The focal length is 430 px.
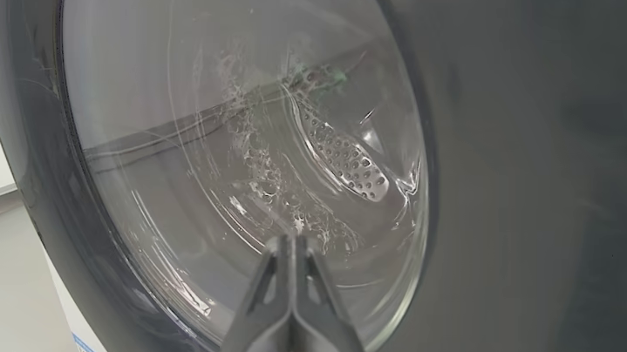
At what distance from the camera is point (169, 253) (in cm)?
33.2

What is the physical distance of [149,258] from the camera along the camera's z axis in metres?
0.33

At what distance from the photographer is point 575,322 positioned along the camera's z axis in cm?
13.3

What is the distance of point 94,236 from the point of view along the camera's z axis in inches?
12.85

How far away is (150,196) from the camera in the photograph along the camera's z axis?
331 mm

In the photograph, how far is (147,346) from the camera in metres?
0.31

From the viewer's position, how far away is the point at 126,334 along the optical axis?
32.1 centimetres

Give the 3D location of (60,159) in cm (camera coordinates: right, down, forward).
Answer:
(-19.4, -1.4, 31.7)

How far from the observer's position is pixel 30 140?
0.31 m

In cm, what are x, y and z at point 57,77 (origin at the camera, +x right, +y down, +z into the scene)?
(-17.9, -6.8, 29.6)

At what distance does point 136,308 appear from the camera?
321mm

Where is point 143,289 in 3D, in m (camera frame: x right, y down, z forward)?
(-0.137, 0.091, 0.324)
